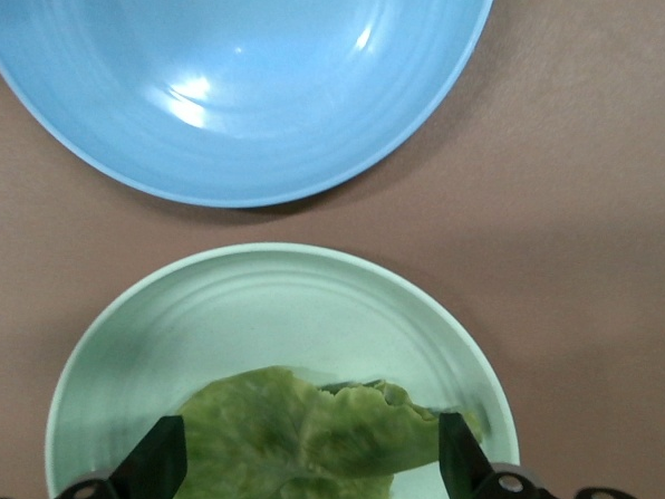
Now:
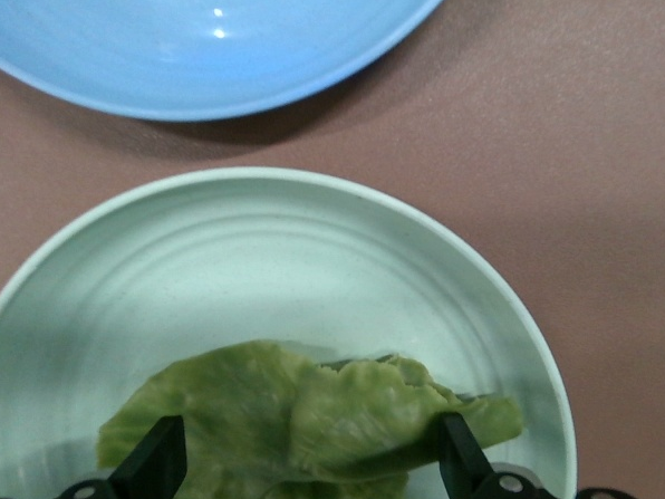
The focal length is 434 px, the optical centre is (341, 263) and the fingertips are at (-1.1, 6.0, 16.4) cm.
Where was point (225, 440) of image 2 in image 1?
[250, 444]
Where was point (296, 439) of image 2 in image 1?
[304, 445]
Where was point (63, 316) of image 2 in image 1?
[127, 345]
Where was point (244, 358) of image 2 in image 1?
[266, 381]
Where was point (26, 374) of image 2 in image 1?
[101, 380]
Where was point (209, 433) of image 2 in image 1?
[237, 438]
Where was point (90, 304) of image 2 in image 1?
[147, 336]
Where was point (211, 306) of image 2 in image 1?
[241, 338]
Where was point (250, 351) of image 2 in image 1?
[270, 375]
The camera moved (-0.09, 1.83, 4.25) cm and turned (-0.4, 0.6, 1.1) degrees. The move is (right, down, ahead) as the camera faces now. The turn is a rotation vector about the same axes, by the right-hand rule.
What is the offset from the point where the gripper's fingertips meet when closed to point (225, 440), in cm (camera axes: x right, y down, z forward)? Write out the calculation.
Match in image 1: (250, 444)
Lens distortion: small
Without the rotation = (250, 444) rotated by (0.4, -0.6, -1.1) degrees = (249, 443)
Disparity in x = 249 - 225 = 24 px
Pixels from centre = 249 - 341 = -92 px
Depth = (focal length · move right - pixels from centre · move ahead) / disparity = (434 · (-0.09) - (-92) · 4.25) / 24 = (-39.06 - (-391)) / 24 = 351.94 / 24 = 14.7 cm
Right of the camera = (x - centre x) · depth / focal length = (225 - 341) · 14.7 / 434 = -3.9 cm
Down from the camera = (y - centre y) · depth / focal length = (440 - 263) · 14.7 / 434 = 6.0 cm
Offset = (right, down, depth) - fingertips = (-3.9, 6.0, 14.7) - (-1.1, 6.0, 16.4) = (-2.8, 0.0, -1.7) cm
Is that point where the fingertips would close? maybe
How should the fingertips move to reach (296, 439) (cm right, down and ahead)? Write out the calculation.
Match in image 1: (304, 445)
Lens distortion: small
Without the rotation = (304, 445) rotated by (0.4, -0.6, -1.1) degrees = (303, 442)
Disparity in x = 303 - 296 = 7 px, too small to triangulate
Depth ≈ 13.7 cm
Right of the camera = (x - centre x) · depth / focal length = (296 - 341) · 13.7 / 434 = -1.4 cm
Down from the camera = (y - centre y) · depth / focal length = (439 - 263) · 13.7 / 434 = 5.6 cm
Offset = (right, down, depth) - fingertips = (-1.4, 5.6, 13.7) - (-1.1, 6.0, 16.4) = (-0.3, -0.4, -2.7) cm
Is that point where the fingertips would close? maybe
